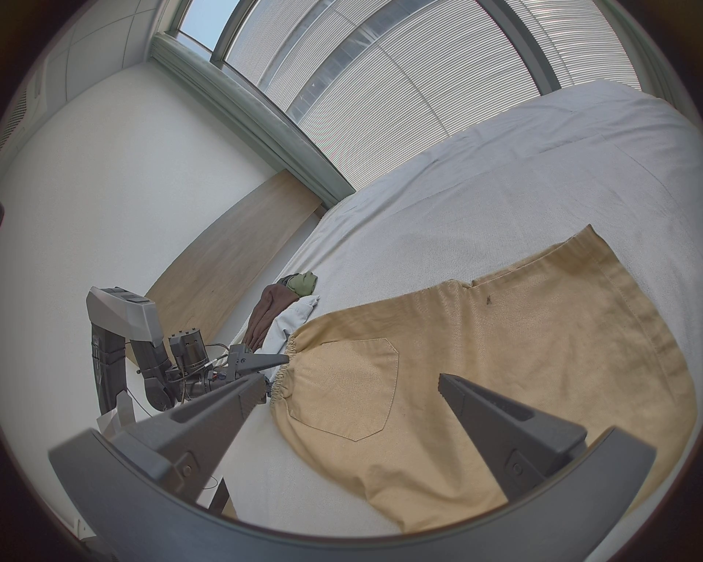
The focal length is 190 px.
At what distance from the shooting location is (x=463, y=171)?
0.399 metres

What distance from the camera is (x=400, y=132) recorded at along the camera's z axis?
0.924 metres

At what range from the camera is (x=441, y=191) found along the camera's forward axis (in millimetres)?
404

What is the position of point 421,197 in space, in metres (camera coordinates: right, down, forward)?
(0.189, -0.223, 0.459)

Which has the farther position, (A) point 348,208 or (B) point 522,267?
(A) point 348,208

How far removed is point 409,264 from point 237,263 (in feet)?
3.087

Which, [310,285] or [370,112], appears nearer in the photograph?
[310,285]

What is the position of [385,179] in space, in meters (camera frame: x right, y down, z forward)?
(0.184, -0.545, 0.930)

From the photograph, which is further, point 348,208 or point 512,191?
point 348,208

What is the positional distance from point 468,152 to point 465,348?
60.4 cm

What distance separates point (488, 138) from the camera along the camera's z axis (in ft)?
1.381

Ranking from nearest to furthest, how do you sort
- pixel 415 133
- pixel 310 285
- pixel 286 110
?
1. pixel 310 285
2. pixel 415 133
3. pixel 286 110

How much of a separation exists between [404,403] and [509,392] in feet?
0.329

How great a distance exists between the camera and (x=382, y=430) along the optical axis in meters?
0.157

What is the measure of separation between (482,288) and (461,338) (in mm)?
62

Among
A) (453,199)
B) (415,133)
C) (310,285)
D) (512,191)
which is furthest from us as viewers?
(415,133)

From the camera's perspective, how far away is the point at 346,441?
15.3cm

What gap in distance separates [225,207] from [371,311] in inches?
46.82

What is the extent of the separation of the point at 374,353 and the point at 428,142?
1198 millimetres

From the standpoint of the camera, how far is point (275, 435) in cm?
24.8

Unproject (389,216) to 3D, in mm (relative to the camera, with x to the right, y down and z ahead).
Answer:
(110, -184, 515)

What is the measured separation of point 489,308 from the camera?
16.4 centimetres

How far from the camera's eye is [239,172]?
1.082 meters
